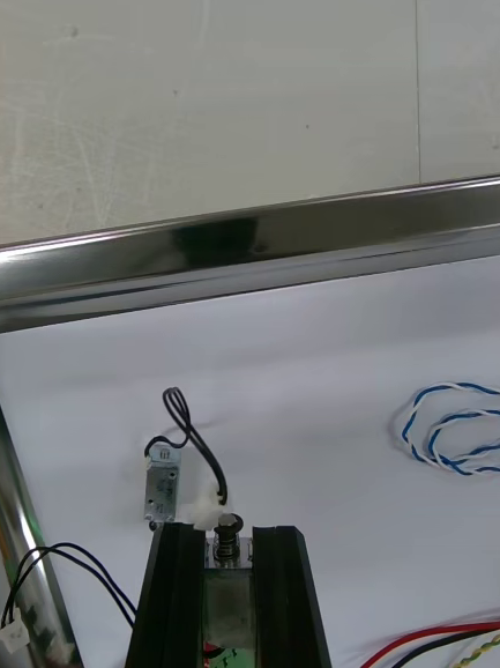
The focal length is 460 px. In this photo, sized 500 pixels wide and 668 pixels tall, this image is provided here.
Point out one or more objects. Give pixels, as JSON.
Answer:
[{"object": "black cable", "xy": [46, 549]}]

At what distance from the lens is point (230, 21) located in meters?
0.117

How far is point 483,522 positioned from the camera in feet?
0.544

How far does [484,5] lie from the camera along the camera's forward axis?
0.121 meters

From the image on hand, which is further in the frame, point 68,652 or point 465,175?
point 68,652

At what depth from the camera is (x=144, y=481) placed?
0.490 ft

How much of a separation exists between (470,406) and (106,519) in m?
0.127

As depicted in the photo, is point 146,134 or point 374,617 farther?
point 374,617

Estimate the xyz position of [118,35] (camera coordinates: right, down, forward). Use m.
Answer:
(-0.034, -0.078, 0.115)

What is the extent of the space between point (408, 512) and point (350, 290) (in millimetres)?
84

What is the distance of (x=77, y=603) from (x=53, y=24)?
18.4 centimetres

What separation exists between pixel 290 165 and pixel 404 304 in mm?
54

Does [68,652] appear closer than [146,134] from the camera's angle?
No

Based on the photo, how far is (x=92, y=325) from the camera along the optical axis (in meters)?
0.134

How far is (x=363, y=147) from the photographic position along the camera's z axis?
0.128m

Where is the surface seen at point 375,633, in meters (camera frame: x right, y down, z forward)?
(0.048, 0.115, 0.177)

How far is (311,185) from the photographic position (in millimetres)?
130

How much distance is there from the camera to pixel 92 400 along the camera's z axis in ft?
0.459
